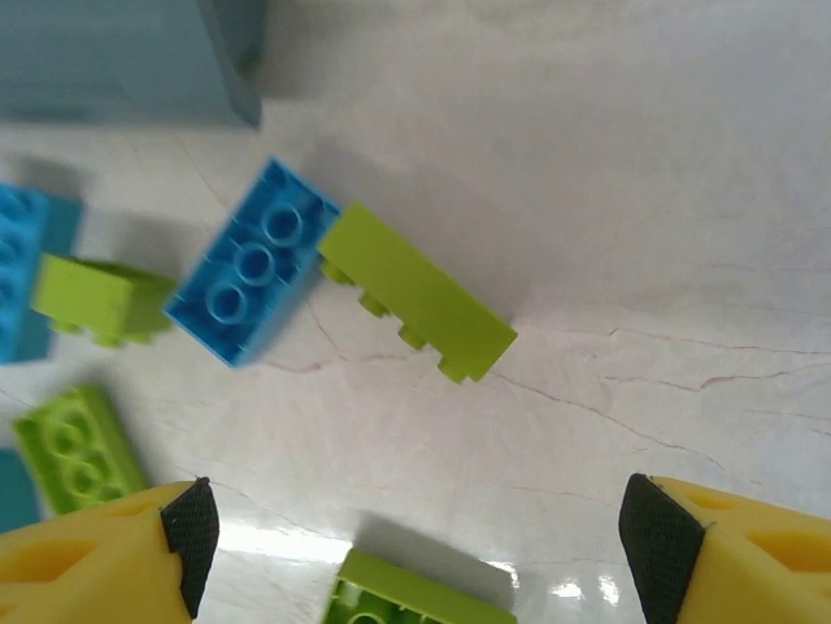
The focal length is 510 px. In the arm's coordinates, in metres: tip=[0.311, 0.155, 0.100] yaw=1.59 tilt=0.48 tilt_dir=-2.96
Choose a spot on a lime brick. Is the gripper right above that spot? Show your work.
Lime brick: pixel (416, 293)
Where the gripper would land: (437, 415)
Error right in the picture: about -0.005 m
Error up in the picture: about 0.042 m
Picture right, in the arm's axes = (cos(yaw), sin(yaw)) = (cos(1.59), sin(1.59)) = (-0.019, 1.000)
Picture up, in the arm's axes = (-sin(yaw), cos(yaw)) = (-1.000, -0.019)
Move = error right * picture right + error up * picture up = -0.005 * (-0.019, 1.000) + 0.042 * (-1.000, -0.019) = (-0.042, -0.006) m
Goal = tip + move = (0.311, 0.155) + (-0.042, -0.006) = (0.269, 0.149) m
Distance to move = sqrt((-0.042)^2 + (-0.006)^2) = 0.042 m
Lined up (within 0.02 m)? 0.042 >= 0.02, so no
